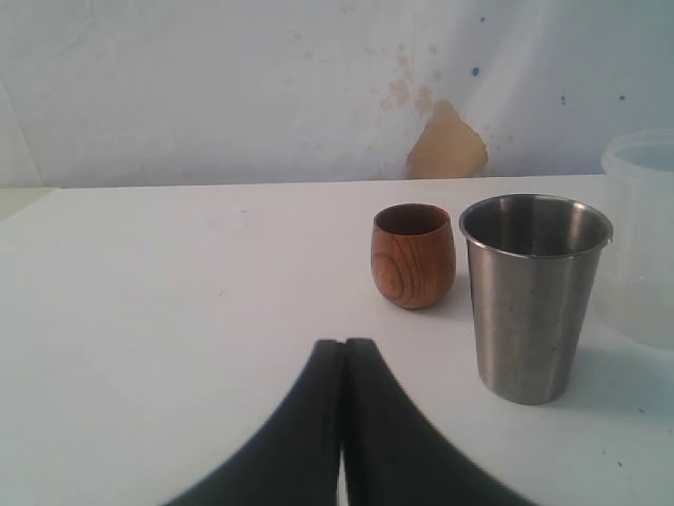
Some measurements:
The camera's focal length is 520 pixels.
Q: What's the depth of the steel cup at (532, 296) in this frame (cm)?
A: 30.4 cm.
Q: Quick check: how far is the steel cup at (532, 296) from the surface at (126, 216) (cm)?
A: 55.6 cm.
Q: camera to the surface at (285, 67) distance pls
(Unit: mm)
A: 701 mm.
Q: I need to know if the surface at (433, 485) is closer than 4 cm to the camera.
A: No.
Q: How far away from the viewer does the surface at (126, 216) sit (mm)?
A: 694 mm.
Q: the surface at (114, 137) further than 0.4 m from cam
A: Yes.
